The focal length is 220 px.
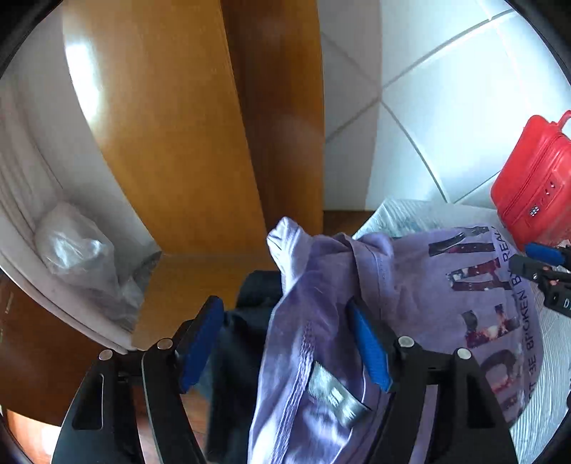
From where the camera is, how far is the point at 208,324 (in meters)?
0.088

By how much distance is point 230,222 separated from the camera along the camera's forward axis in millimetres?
436

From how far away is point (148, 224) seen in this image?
0.452m

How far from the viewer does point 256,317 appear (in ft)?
0.341

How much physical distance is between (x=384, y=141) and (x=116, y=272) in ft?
3.054

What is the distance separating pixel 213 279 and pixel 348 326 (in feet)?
1.443

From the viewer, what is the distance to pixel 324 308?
0.324 ft

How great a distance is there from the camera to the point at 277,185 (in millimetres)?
412

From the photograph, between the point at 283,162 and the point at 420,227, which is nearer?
the point at 420,227

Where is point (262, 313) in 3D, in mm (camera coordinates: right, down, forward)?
(-10, 35, 104)

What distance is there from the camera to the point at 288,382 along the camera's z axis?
0.077 meters

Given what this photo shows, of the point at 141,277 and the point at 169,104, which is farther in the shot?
the point at 141,277

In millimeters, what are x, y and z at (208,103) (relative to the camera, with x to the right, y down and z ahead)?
(-105, -196, 252)

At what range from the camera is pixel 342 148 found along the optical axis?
0.450 metres

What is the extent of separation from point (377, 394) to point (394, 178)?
0.541m

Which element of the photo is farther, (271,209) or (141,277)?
(141,277)

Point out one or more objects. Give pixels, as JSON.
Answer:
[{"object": "lilac T-shirt", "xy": [421, 286]}, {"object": "clear plastic bag", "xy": [71, 246]}]

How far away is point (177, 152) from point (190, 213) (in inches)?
5.56
